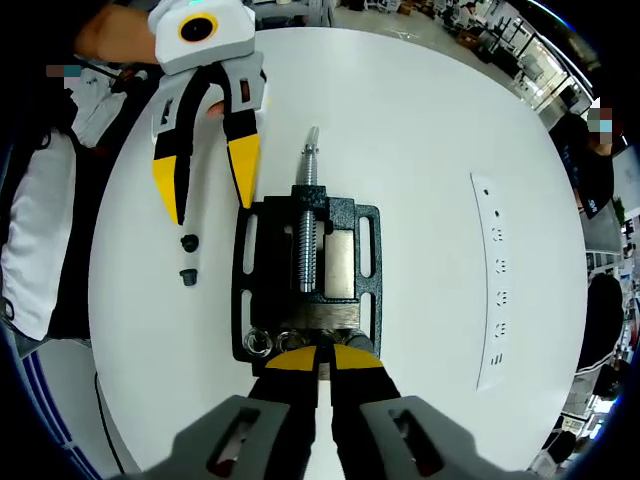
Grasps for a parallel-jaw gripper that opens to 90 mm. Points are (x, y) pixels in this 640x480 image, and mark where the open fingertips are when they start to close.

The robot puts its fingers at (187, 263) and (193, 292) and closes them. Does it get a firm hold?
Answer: Yes

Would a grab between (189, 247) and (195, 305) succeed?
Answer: No

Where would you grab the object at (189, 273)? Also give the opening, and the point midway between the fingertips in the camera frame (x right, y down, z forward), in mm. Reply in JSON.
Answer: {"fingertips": [[189, 296], [193, 258]], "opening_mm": 39, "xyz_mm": [-132, 29, 182]}

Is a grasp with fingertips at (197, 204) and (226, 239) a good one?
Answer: No

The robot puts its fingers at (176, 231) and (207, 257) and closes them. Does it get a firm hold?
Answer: Yes

